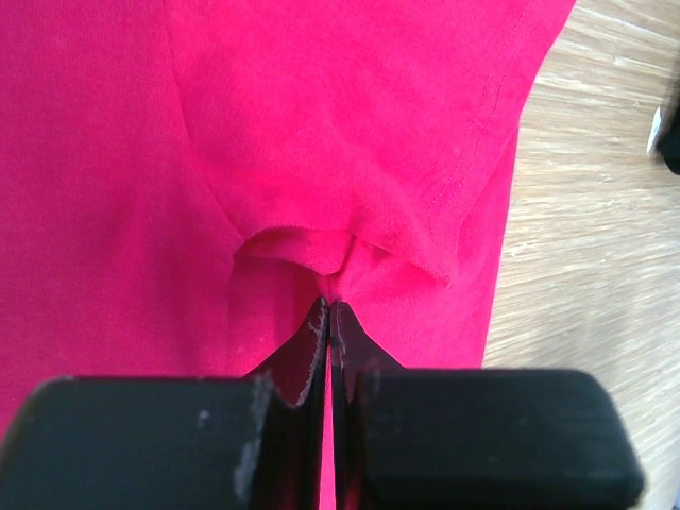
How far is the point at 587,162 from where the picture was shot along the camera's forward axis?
0.247 metres

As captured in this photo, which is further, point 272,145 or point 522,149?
point 522,149

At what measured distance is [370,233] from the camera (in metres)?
0.162

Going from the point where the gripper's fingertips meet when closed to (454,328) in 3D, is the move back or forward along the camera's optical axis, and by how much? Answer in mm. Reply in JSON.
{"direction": "forward", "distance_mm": 57}

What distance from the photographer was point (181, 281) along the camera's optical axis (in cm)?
14.2

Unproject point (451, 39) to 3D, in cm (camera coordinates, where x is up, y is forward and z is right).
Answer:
(8.5, 16.2, 4.3)

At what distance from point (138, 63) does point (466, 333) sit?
0.595 ft

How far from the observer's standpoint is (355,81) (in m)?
0.150

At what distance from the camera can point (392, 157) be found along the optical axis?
16.6 cm

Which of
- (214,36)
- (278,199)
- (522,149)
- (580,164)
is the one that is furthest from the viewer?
(580,164)

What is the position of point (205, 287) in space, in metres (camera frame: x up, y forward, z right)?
(-0.011, 0.147, -0.048)

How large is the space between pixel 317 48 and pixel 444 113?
0.061 meters

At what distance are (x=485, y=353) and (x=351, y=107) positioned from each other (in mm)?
162

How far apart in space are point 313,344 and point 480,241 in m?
0.127

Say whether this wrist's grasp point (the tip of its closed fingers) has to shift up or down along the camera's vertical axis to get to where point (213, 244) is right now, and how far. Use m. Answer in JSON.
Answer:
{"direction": "up", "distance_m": 0.022}

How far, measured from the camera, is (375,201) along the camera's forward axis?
16.0cm

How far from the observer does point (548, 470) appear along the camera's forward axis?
30 mm

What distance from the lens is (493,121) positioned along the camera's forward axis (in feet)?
0.597

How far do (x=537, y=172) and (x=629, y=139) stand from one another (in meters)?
0.095

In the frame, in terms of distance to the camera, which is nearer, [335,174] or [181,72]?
[181,72]

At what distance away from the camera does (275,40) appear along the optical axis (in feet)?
0.431

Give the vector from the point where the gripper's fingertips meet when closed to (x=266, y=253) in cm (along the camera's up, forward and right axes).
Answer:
(2.0, 0.3, -2.4)

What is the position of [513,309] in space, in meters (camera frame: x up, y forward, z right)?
(-0.031, 0.246, 0.102)

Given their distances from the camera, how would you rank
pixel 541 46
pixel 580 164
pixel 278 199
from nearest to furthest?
pixel 278 199, pixel 541 46, pixel 580 164

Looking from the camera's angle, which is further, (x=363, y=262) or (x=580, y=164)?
(x=580, y=164)

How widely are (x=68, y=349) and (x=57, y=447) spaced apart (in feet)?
0.391

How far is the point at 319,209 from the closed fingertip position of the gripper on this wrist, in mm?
37
